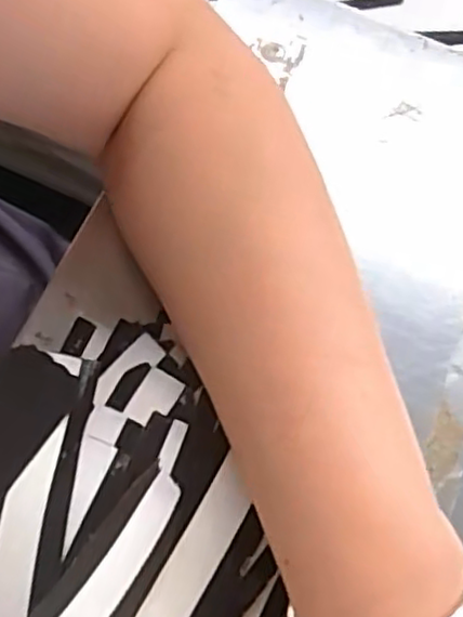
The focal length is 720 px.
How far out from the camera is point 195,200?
241mm

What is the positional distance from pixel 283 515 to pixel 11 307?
290 millimetres

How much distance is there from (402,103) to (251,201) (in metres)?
0.134

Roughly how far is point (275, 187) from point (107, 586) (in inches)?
5.09

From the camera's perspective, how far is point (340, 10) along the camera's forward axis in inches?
13.28

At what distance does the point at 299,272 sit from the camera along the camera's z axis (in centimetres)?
22.7

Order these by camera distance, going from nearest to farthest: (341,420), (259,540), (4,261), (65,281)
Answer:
(341,420), (259,540), (65,281), (4,261)

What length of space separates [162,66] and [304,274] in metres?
0.083

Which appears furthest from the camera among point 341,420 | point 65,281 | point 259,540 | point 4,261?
point 4,261

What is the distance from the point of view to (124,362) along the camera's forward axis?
0.273 m

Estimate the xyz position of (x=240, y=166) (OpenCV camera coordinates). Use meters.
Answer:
(0.003, -0.047, 0.230)

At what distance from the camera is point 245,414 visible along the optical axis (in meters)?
0.234

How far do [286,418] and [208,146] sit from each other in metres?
0.089

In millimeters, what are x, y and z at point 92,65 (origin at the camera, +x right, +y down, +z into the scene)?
(-48, -84, 235)

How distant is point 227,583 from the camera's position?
0.252m

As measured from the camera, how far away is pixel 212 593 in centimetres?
25.0

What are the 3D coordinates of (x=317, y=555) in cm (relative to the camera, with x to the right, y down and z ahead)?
(2.4, 6.7, 21.3)

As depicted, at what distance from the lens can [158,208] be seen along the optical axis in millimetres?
251

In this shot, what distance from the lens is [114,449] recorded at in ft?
0.840

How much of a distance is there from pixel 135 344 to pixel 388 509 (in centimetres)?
11.1

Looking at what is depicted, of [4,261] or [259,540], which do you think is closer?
[259,540]

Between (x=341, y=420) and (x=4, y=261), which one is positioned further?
(x=4, y=261)
